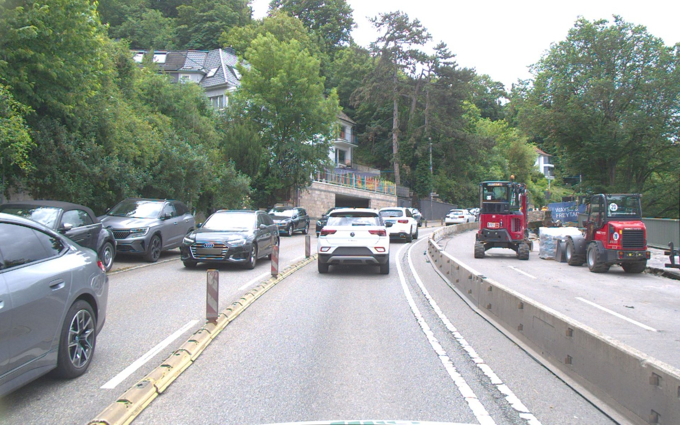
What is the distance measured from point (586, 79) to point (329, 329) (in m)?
33.9

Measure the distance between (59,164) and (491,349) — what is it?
1360 cm

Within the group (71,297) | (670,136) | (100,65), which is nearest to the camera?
(71,297)

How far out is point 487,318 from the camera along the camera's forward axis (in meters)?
8.43

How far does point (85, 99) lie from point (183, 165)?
8.59 m

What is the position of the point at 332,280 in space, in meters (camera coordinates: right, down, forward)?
(-0.29, 1.51, 12.72)

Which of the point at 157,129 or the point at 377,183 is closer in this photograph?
the point at 157,129

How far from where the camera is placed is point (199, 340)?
639 cm

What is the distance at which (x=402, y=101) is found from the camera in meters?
71.7

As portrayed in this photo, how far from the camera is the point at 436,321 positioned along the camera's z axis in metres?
8.10

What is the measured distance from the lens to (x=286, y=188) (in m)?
43.0

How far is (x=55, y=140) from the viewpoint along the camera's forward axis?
16.1 m

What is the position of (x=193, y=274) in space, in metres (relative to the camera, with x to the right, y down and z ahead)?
(-3.53, 1.46, 13.30)

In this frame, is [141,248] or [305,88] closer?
[141,248]

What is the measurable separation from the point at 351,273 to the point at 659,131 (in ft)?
109

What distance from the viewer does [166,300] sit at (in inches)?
377

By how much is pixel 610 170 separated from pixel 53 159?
116 feet

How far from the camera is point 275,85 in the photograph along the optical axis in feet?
122

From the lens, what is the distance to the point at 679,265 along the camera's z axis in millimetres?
14491

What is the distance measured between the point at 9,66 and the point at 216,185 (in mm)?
14858

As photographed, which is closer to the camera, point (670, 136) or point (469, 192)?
point (670, 136)

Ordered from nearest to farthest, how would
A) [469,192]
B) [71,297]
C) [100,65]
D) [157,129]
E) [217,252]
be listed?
[71,297] → [217,252] → [100,65] → [157,129] → [469,192]

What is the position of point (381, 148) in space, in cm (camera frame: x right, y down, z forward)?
(461, -734, 7279)
